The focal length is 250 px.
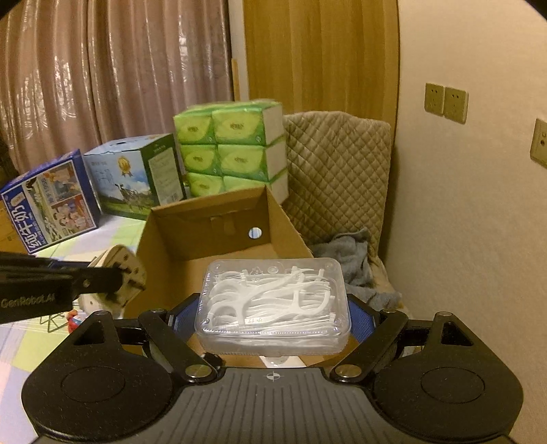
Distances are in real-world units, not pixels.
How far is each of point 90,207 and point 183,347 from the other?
2.320ft

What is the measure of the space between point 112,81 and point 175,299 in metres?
1.445

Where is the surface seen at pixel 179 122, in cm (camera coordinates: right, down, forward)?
(-23.5, -28.1, 55.9)

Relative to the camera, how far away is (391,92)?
68.4 centimetres

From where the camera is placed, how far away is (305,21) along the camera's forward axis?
1.721 ft

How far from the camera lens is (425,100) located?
0.579 m

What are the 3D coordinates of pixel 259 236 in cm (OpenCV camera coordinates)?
(-2.8, 0.1, 49.7)

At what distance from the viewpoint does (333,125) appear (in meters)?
0.682

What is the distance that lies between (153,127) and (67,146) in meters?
0.660

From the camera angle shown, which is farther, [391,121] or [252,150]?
[391,121]

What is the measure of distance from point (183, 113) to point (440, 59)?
2.316ft

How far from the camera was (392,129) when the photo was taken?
76.2 centimetres

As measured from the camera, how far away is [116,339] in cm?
6.3

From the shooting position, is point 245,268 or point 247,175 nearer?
point 245,268

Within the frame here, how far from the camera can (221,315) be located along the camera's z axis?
0.368 ft

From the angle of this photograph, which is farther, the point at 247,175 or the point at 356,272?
the point at 356,272

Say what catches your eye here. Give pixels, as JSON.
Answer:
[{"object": "clear ribbed floss-pick box", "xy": [273, 303]}]

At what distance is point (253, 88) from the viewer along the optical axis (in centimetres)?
62.6
